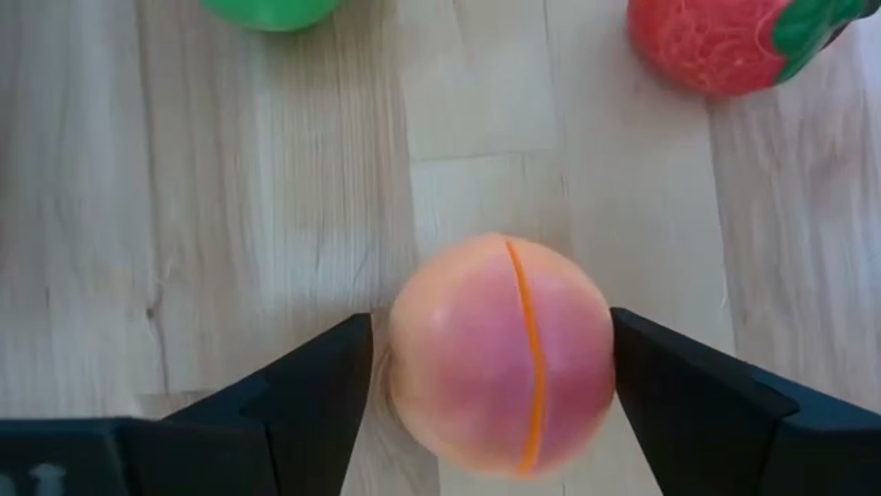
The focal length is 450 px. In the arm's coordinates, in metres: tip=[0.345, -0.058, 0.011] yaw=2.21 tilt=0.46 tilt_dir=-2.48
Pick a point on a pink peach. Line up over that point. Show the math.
Pink peach: at (499, 357)
Where the gripper would land: (485, 330)
Error right in the picture ≈ 0.001 m
Error up in the picture ≈ -0.005 m
Picture right, in the arm's axes = (cos(yaw), sin(yaw)) = (cos(2.21), sin(2.21)) = (-0.597, 0.803)
Picture up, in the arm's axes = (-sin(yaw), cos(yaw)) = (-0.803, -0.597)
Move = error right × picture right + error up × picture up = 0.001 × (-0.597, 0.803) + (-0.005) × (-0.803, -0.597) = (0.003, 0.004) m
New position = tip + move = (0.345, -0.058) + (0.003, 0.004) = (0.348, -0.054) m
Distance to move = √(0.003² + 0.004²) = 0.005 m
Already lined up (within 0.02 m)? 0.005 < 0.02, so yes
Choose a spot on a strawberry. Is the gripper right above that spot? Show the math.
Strawberry: at (716, 43)
Where the gripper would land: (485, 330)
Error right in the picture ≈ 0.054 m
Error up in the picture ≈ 0.068 m
Picture right, in the arm's axes = (cos(yaw), sin(yaw)) = (cos(2.21), sin(2.21)) = (-0.597, 0.803)
Picture up, in the arm's axes = (-sin(yaw), cos(yaw)) = (-0.803, -0.597)
Move = error right × picture right + error up × picture up = 0.054 × (-0.597, 0.803) + 0.068 × (-0.803, -0.597) = (-0.087, 0.003) m
New position = tip + move = (0.345, -0.058) + (-0.087, 0.003) = (0.258, -0.055) m
Distance to move = √((-0.087)² + 0.003²) = 0.087 m
Lined up (within 0.02 m)? 0.087 ≥ 0.02, so no
